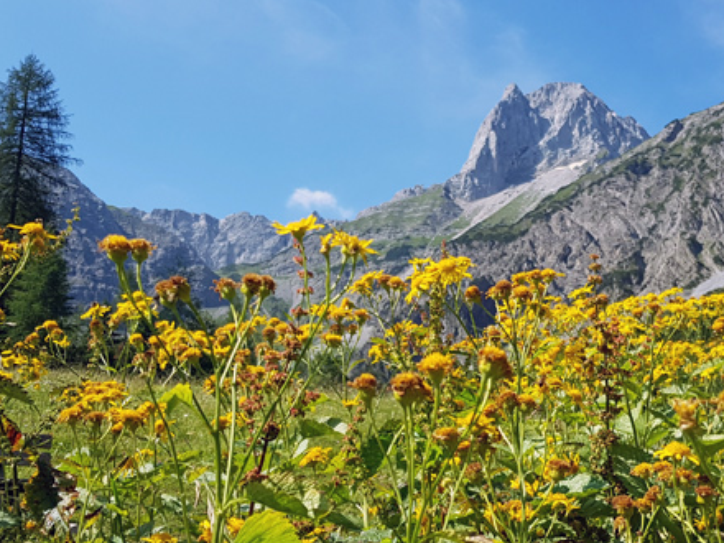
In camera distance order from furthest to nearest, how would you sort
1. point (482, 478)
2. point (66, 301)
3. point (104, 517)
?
point (66, 301) > point (104, 517) > point (482, 478)

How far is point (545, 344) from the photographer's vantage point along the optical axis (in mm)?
3208

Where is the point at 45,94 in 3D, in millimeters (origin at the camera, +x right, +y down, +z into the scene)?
(-16074, -9056, 33963)

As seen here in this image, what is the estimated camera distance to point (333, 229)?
7.09 feet

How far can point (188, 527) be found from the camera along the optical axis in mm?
1421

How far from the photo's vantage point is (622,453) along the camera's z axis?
2.70m

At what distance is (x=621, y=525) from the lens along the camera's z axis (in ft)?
6.22

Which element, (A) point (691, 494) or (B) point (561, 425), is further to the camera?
(B) point (561, 425)

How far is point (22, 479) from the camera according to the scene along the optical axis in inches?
128

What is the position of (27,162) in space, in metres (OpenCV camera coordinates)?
(-16.50, -5.42, 32.97)

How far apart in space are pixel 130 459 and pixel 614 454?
2.04 metres

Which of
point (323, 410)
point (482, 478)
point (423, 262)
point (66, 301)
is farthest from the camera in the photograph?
point (66, 301)

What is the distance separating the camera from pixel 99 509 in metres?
2.62

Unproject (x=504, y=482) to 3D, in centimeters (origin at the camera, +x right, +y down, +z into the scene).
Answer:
(67, 99, 281)

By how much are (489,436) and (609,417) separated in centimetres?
98

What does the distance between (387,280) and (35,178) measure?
112 feet

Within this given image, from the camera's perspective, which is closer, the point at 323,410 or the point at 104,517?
the point at 104,517

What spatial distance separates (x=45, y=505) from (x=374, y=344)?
1.96 m

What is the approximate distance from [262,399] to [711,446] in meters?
2.06

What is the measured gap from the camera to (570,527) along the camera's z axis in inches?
93.9

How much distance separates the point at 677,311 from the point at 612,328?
0.81 meters

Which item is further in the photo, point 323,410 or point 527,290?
point 323,410

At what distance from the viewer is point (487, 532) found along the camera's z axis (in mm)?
2348
